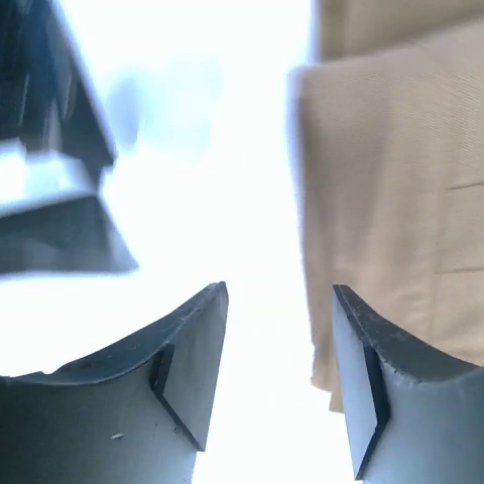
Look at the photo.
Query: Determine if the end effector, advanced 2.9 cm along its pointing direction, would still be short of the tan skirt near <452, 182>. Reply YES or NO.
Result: YES
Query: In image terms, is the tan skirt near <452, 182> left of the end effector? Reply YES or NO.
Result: NO
